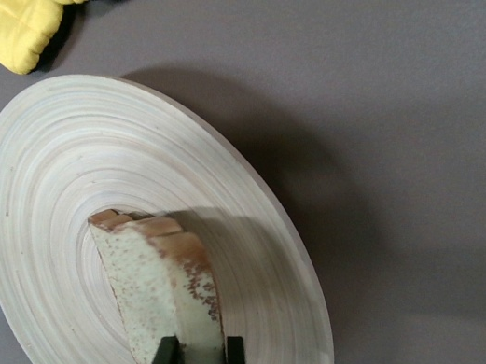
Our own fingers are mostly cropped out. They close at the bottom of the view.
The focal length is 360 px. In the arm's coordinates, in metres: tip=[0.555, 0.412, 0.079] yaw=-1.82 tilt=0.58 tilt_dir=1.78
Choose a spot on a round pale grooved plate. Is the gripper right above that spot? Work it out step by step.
Round pale grooved plate: pixel (82, 145)
Spot straight below the gripper: (250, 301)
Error right in the image ~ -0.120 m
Error up in the image ~ 0.082 m
Image right, in the arm's axes = (cos(yaw), sin(yaw)) = (cos(-1.82), sin(-1.82)) = (-0.247, -0.969)
Image up, in the arm's axes = (-sin(yaw), cos(yaw)) = (0.969, -0.247)
Move = error right * image right + error up * image up = -0.120 * (-0.247, -0.969) + 0.082 * (0.969, -0.247) = (0.109, 0.096) m
Goal = tip + move = (0.555, 0.412) + (0.109, 0.096) = (0.664, 0.508) m
Distance to move = sqrt(0.109**2 + 0.096**2) = 0.145 m
Lined up (within 0.02 m)? 0.145 >= 0.02, so no
